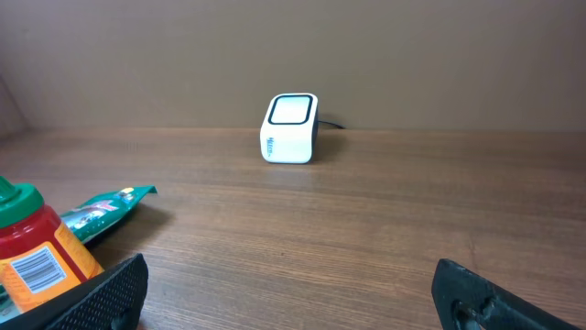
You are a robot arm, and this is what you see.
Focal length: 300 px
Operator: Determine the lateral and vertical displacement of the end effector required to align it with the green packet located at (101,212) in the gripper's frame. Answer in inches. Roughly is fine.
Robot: Left by 9in, down by 5in
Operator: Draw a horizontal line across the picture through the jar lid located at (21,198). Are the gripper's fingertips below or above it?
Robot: Below
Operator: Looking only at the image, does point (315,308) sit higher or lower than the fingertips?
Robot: Lower
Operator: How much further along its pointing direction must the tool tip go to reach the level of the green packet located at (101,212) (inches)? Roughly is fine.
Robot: About 9in
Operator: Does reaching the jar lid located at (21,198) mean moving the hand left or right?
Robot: Left
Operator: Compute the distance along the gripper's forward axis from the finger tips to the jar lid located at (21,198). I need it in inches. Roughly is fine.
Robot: About 5in
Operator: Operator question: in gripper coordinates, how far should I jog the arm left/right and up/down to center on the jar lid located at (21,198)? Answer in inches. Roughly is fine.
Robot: Left by 8in, down by 2in
